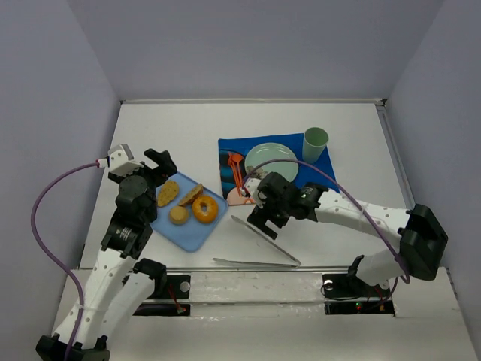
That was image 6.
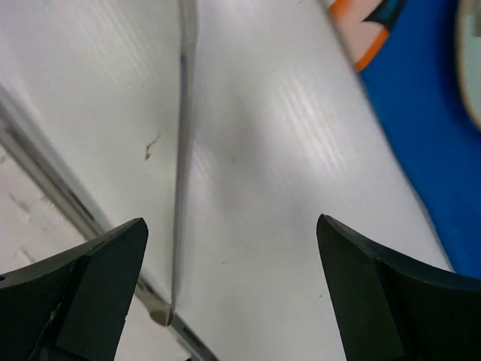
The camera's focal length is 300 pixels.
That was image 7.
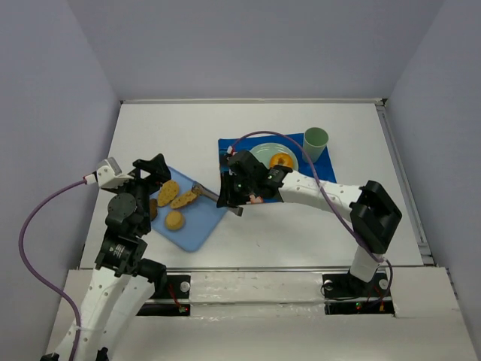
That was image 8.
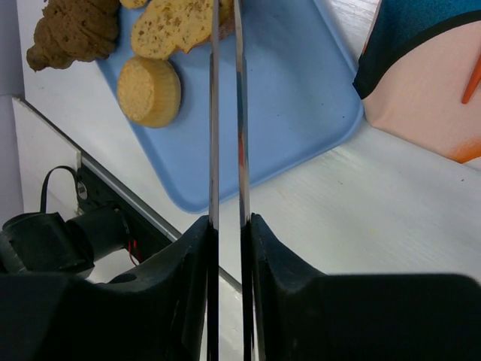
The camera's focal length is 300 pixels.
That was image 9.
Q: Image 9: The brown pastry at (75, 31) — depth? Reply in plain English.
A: Roughly 26.4 centimeters.
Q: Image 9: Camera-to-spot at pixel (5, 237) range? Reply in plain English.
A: About 30.0 centimeters.
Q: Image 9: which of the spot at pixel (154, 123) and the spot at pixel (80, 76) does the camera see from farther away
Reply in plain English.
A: That would be the spot at pixel (80, 76).
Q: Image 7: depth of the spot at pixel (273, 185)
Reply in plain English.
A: Somewhere near 22.6 centimeters.
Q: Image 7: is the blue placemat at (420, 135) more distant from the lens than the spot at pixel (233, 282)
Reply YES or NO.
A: NO.
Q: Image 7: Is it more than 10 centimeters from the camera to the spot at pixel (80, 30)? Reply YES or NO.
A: YES.
